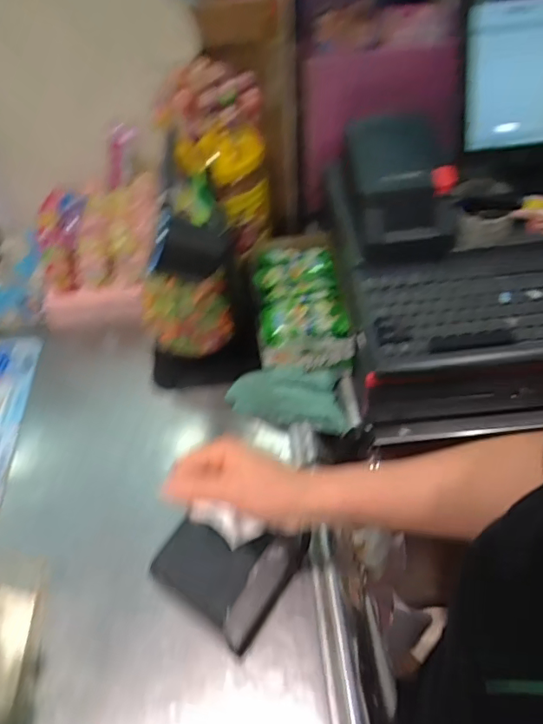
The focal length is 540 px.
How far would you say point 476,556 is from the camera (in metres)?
0.308

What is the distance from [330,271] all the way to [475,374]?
0.280 m

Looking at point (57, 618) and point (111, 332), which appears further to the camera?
point (111, 332)

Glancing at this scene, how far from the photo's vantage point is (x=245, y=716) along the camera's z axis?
0.537 meters

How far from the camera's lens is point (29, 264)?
2.771 ft

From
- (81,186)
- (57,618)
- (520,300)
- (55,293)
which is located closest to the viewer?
(57,618)

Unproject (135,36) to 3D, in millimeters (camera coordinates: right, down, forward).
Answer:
(-190, -456, 752)

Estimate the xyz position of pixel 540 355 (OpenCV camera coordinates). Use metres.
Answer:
(0.320, -0.008, 0.637)

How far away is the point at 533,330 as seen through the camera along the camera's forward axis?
2.099ft

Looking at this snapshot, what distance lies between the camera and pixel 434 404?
69.0 cm

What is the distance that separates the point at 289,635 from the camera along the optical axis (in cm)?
57.6

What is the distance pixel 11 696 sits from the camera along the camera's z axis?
53.9 centimetres

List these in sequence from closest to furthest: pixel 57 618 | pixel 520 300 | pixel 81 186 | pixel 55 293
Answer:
pixel 57 618 < pixel 520 300 < pixel 55 293 < pixel 81 186

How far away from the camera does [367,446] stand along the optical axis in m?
0.713

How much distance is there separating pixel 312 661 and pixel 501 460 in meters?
0.300

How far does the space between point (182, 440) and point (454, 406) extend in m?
0.384

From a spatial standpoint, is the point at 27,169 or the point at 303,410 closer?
the point at 303,410

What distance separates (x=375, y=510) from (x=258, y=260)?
50.9 centimetres

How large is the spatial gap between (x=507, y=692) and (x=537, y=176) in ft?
2.061

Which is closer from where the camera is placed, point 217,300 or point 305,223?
point 217,300

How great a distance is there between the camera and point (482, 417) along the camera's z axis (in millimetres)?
720

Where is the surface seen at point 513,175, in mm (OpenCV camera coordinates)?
(305, -235, 678)

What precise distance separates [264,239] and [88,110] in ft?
1.178
